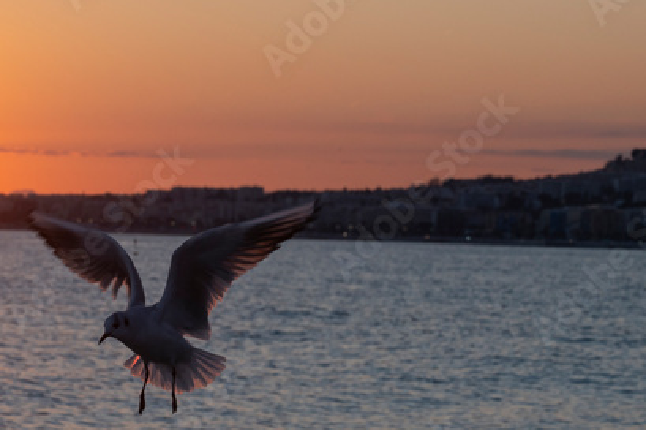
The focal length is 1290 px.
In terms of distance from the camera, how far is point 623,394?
27958mm

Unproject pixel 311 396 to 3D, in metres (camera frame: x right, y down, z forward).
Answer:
(-0.23, 3.70, 26.30)

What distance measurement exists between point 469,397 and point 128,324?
18.0 meters

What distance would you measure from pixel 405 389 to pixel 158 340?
18.8 meters

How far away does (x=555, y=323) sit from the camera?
174ft

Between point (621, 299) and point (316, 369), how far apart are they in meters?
46.1

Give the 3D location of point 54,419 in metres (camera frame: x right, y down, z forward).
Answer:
(-4.72, 3.60, 22.38)

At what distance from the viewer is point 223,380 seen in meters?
29.1

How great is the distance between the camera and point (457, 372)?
3194cm

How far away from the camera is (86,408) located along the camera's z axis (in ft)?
78.2

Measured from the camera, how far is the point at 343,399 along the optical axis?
85.4 feet

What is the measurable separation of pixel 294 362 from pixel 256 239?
24.2m

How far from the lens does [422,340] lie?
138ft

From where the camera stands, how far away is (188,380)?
10.2m

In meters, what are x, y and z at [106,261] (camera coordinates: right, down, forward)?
(-1.74, 0.38, 10.29)

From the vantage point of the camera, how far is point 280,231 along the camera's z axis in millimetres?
9013

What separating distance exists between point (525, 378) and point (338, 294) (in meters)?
41.3

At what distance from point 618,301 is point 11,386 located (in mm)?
50818
